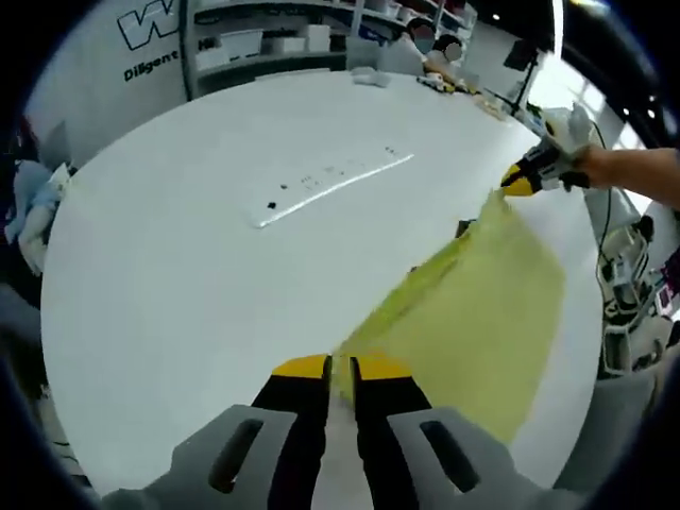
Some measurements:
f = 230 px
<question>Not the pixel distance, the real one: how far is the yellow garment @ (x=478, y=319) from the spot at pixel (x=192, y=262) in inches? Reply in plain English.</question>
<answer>They're about 11.7 in apart.</answer>
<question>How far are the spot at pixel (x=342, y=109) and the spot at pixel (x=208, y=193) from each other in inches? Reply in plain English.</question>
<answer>Roughly 13.9 in in a straight line.</answer>
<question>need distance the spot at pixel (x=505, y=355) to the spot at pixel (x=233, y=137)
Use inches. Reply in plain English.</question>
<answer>roughly 19.7 in</answer>
